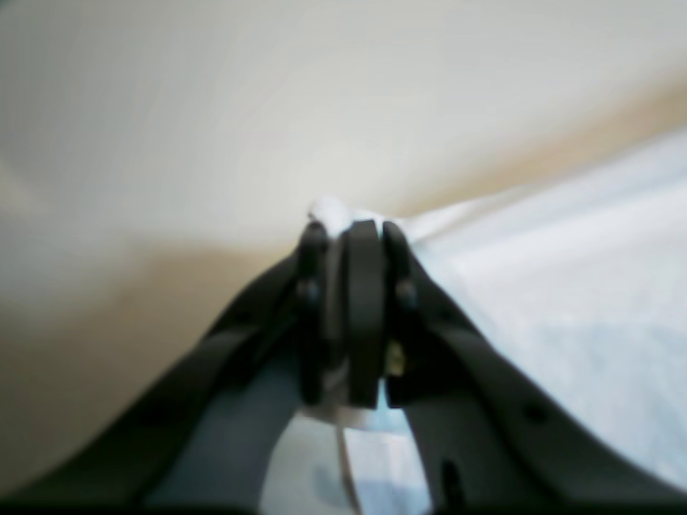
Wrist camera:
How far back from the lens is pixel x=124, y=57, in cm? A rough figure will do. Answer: 22
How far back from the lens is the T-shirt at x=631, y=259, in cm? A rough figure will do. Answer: 15
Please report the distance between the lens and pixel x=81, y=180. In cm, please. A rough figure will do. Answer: 22
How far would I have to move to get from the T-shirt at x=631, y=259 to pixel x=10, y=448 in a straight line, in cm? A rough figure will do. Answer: 31
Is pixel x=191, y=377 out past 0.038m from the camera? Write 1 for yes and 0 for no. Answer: 1
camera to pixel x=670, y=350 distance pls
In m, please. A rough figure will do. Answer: 0.15
